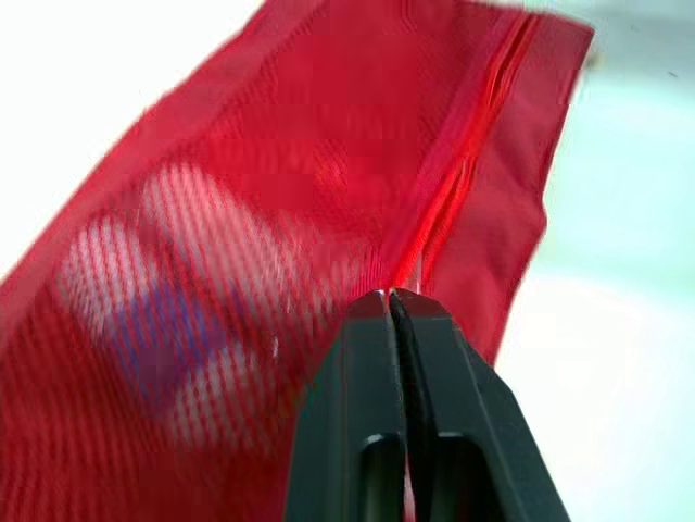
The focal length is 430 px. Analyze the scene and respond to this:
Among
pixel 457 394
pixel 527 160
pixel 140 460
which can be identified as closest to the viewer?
pixel 457 394

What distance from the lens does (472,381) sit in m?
0.063

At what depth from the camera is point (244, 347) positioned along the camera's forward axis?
0.109m

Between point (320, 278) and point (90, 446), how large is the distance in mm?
69

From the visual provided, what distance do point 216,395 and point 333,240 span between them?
0.170 ft

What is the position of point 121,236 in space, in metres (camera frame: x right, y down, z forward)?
(-0.069, -0.008, 0.127)

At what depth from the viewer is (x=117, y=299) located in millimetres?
118

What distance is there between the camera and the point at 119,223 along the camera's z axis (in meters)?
0.129

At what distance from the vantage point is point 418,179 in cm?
14.3

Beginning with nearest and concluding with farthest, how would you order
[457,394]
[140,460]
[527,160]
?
[457,394], [140,460], [527,160]

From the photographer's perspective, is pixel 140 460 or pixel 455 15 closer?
pixel 140 460

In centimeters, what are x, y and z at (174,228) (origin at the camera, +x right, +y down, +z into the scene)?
(-5.3, -1.0, 12.7)

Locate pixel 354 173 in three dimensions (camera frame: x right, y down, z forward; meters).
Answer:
(0.001, -0.029, 0.142)

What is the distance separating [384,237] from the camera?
0.127 metres

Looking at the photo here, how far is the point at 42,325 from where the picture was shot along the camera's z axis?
0.115m

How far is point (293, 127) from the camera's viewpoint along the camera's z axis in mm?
155

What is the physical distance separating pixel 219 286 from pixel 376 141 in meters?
0.075

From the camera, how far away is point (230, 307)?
115mm

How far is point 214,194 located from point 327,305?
53mm

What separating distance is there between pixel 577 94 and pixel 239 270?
175mm

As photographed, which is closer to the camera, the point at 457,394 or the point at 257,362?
the point at 457,394

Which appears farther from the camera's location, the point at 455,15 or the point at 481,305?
the point at 455,15

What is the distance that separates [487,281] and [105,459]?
0.370 ft
